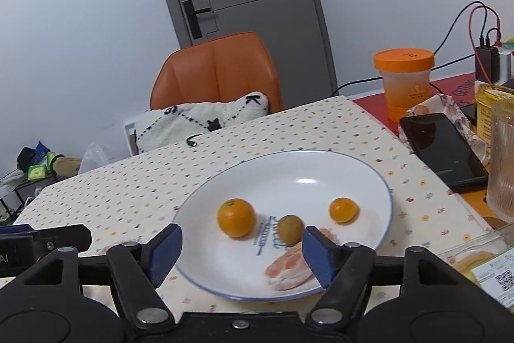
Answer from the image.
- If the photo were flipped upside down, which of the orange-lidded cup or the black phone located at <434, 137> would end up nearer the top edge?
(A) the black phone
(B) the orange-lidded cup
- A
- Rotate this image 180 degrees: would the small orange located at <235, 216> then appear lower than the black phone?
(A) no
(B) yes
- A
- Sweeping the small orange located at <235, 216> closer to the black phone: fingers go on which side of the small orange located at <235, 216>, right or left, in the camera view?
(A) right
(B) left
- B
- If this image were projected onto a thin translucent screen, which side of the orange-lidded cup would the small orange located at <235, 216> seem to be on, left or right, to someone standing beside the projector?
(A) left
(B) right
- A
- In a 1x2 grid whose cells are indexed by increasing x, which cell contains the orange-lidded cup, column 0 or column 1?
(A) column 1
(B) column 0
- A
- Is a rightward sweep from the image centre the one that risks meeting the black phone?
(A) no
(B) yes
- B
